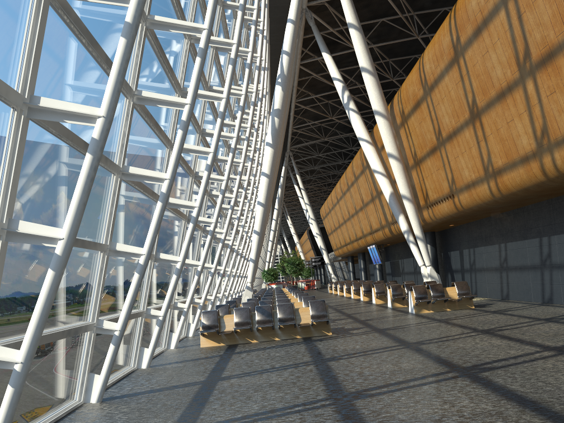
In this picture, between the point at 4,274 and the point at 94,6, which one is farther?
the point at 94,6

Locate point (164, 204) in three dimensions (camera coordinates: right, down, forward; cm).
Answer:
(-167, -9, 710)

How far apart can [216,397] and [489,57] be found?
398 inches

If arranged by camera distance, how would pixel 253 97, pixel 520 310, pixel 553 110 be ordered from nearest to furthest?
pixel 553 110
pixel 520 310
pixel 253 97

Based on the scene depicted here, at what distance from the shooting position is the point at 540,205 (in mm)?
14717

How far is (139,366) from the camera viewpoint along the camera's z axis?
370 inches

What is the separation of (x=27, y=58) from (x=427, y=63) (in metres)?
13.1

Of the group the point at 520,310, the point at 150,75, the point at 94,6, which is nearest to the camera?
the point at 94,6

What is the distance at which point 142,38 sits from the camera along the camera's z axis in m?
7.41

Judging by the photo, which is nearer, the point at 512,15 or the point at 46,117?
the point at 46,117

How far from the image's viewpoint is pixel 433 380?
6.16 meters

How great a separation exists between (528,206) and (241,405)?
1285 centimetres

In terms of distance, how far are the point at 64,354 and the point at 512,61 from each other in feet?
34.8

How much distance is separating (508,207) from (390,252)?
18.2 meters

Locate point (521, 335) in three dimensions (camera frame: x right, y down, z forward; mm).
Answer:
(4487, 2327, 9051)

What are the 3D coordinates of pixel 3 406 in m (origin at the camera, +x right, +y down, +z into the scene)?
(-2.40, 1.67, 4.10)

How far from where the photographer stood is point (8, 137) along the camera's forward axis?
439cm

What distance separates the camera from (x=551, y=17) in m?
9.64

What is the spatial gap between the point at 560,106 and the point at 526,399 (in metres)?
7.15

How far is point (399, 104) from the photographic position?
61.4 ft

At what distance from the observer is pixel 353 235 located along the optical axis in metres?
36.0

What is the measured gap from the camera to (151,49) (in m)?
8.14

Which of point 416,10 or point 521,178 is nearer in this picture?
point 521,178
